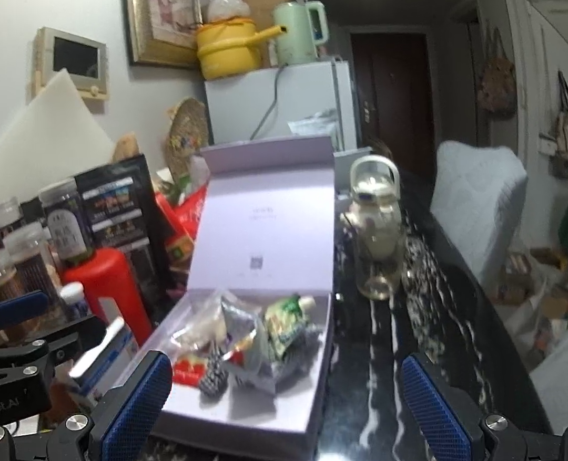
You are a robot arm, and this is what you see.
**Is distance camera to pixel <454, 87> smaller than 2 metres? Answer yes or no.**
no

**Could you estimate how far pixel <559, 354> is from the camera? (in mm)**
404 millimetres

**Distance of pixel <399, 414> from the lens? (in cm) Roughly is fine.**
29 centimetres

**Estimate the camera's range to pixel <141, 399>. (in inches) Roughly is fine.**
3 inches

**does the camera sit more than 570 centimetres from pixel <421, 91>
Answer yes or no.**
no

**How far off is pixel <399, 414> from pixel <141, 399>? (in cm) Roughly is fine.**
30 centimetres

